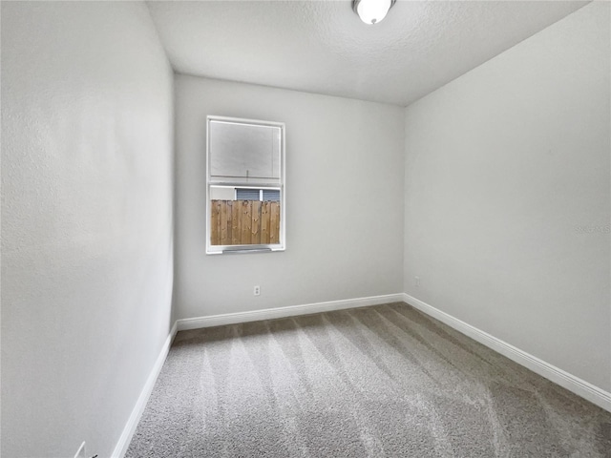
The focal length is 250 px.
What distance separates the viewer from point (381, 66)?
2.47 m

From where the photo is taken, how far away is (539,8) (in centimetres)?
174

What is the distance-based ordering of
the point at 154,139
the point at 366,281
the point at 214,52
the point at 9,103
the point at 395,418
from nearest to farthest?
the point at 9,103, the point at 395,418, the point at 154,139, the point at 214,52, the point at 366,281

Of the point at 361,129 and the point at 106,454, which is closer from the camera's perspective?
the point at 106,454

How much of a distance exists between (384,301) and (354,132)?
232cm

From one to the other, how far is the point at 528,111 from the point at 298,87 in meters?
2.21

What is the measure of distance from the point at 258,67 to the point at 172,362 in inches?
113

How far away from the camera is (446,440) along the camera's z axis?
140cm

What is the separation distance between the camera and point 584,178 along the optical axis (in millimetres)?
1738

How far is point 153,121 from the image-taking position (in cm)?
185

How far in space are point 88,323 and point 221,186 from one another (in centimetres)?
202

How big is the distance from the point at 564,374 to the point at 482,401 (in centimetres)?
74

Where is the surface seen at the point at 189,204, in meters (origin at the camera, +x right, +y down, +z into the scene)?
(-1.27, -0.27, 2.69)

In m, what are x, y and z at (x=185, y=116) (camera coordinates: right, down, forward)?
(-1.28, -1.20, 2.64)

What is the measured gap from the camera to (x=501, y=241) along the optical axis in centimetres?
228

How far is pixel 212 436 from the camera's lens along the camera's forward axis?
143 centimetres

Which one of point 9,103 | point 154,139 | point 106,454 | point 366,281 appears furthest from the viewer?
point 366,281

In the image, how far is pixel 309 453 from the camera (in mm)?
1323

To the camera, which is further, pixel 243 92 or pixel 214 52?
pixel 243 92

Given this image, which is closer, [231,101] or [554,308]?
[554,308]

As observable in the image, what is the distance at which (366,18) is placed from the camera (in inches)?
69.1

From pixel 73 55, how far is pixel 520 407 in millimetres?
3016

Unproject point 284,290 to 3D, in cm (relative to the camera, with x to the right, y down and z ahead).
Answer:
(-26, 76, 304)
